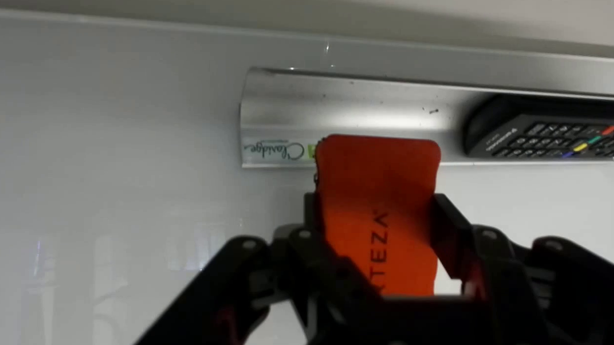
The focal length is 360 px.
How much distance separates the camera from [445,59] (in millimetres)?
283

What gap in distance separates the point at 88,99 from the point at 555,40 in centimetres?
39.8

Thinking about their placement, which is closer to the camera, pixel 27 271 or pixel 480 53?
pixel 27 271

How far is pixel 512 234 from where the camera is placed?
280 mm

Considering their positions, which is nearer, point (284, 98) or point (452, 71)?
point (284, 98)

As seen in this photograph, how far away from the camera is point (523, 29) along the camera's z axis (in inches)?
13.19

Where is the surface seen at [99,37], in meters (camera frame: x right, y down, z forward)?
(-0.119, -0.078, 0.208)

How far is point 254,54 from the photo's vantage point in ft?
0.770

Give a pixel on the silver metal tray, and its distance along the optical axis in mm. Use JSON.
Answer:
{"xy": [344, 107], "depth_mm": 214}

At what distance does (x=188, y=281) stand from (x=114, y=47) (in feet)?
0.465

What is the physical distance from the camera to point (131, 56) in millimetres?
212

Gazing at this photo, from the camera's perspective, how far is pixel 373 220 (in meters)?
0.156

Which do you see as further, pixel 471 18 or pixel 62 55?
pixel 471 18

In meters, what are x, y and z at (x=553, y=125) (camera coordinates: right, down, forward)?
(0.151, -0.029, 0.221)

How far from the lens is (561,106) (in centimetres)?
21.9

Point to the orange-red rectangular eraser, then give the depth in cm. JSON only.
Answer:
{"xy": [377, 169], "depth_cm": 15.8}

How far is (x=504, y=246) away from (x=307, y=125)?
129 millimetres

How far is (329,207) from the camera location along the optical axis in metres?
0.156

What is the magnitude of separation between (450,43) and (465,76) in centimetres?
4.3
